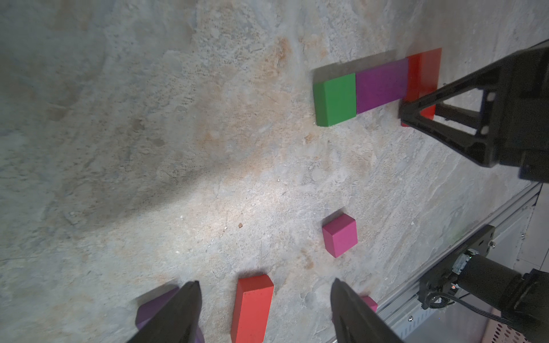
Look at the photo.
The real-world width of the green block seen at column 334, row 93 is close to 1.3 in.
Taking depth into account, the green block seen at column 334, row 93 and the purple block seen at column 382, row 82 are 1.9 in apart.
